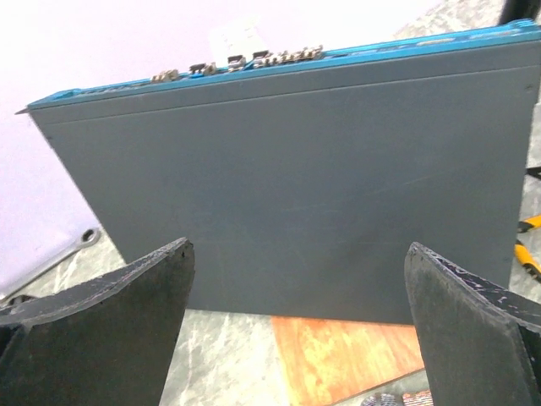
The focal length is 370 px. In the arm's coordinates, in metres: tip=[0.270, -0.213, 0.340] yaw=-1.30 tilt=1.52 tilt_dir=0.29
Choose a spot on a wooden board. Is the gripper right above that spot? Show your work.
Wooden board: at (343, 357)
Going straight down, the gripper lands at: (378, 389)
Error right in the image ≈ -0.037 m
Error up in the image ≈ 0.034 m
Image right, in the arm's axes = (cos(yaw), sin(yaw)) = (cos(-1.30), sin(-1.30)) = (0.267, -0.964)
Image up, in the arm's axes = (-sin(yaw), cos(yaw)) = (0.964, 0.267)
Move = error right × image right + error up × image up = -0.037 × (0.267, -0.964) + 0.034 × (0.964, 0.267) = (0.023, 0.045) m
Target = tip + move = (0.270, -0.213) + (0.023, 0.045) = (0.293, -0.168) m
Distance to move = √(0.023² + 0.045²) = 0.051 m
Lined up (within 0.02 m)? 0.051 ≥ 0.02, so no
